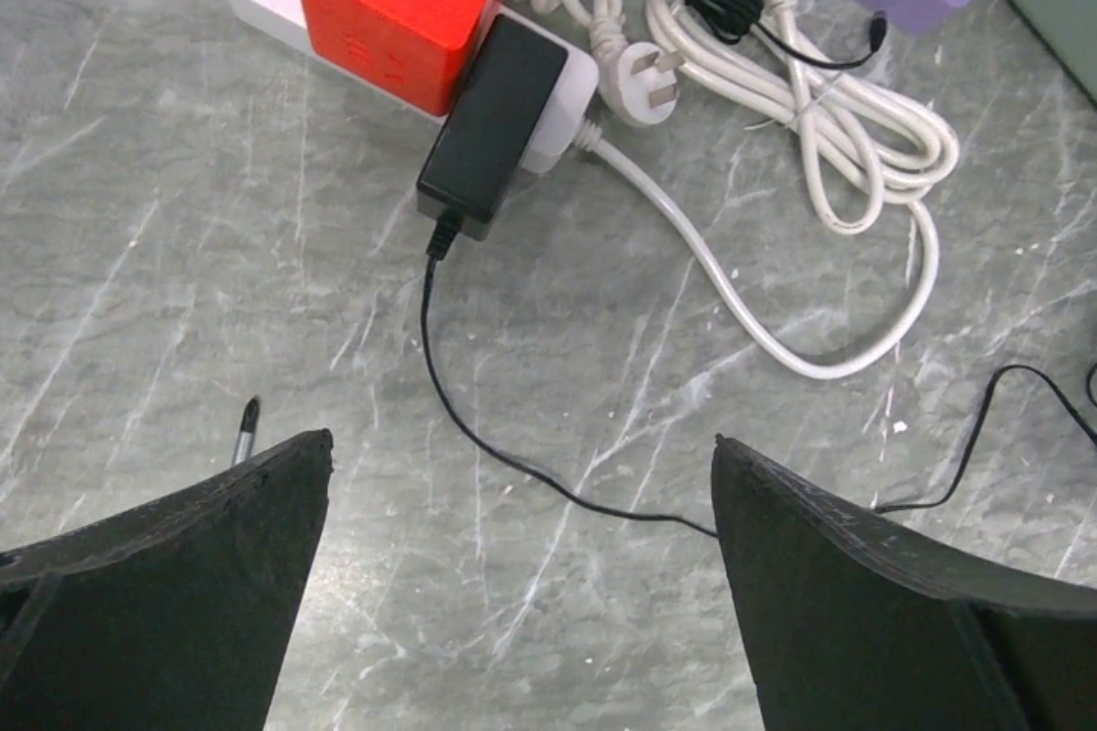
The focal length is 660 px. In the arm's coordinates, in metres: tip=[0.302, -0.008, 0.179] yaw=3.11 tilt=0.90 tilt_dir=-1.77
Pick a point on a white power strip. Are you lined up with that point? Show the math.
White power strip: at (562, 128)
Going straight down, the gripper lands at: (460, 404)
Gap right in the image ≈ 0.040 m
Gap up in the image ≈ 0.121 m
Image right, in the arm's axes = (cos(yaw), sin(yaw)) = (cos(3.11), sin(3.11)) = (-1.000, 0.032)
Image up, in the arm's axes = (-sin(yaw), cos(yaw)) = (-0.032, -1.000)
Move = gap right · image right + gap up · image up = 0.040 · (-1.000, 0.032) + 0.121 · (-0.032, -1.000) = (-0.044, -0.120) m
Target = tip + move = (0.302, -0.008) + (-0.044, -0.120) = (0.258, -0.128) m
Distance to move = √((-0.044)² + (-0.120)²) = 0.128 m
Lined up (within 0.02 m)? 0.128 ≥ 0.02, so no
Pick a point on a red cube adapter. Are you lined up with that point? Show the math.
Red cube adapter: at (401, 41)
Going straight down, the gripper lands at: (460, 404)
Gap right in the image ≈ -0.028 m
Gap up in the image ≈ 0.127 m
Image right, in the arm's axes = (cos(yaw), sin(yaw)) = (cos(3.11), sin(3.11)) = (-1.000, 0.032)
Image up, in the arm's axes = (-sin(yaw), cos(yaw)) = (-0.032, -1.000)
Move = gap right · image right + gap up · image up = -0.028 · (-1.000, 0.032) + 0.127 · (-0.032, -1.000) = (0.024, -0.128) m
Target = tip + move = (0.302, -0.008) + (0.024, -0.128) = (0.326, -0.136) m
Distance to move = √(0.024² + (-0.128)²) = 0.130 m
Lined up (within 0.02 m)? 0.130 ≥ 0.02, so no
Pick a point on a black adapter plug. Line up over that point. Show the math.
Black adapter plug: at (482, 143)
Going straight down, the gripper lands at: (460, 404)
Gap right in the image ≈ 0.000 m
Gap up in the image ≈ 0.097 m
Image right, in the arm's axes = (cos(yaw), sin(yaw)) = (cos(3.11), sin(3.11)) = (-1.000, 0.032)
Image up, in the arm's axes = (-sin(yaw), cos(yaw)) = (-0.032, -1.000)
Move = gap right · image right + gap up · image up = 0.000 · (-1.000, 0.032) + 0.097 · (-0.032, -1.000) = (-0.003, -0.097) m
Target = tip + move = (0.302, -0.008) + (-0.003, -0.097) = (0.299, -0.105) m
Distance to move = √((-0.003)² + (-0.097)²) = 0.097 m
Lined up before moving (within 0.02 m)? 0.097 ≥ 0.02, so no
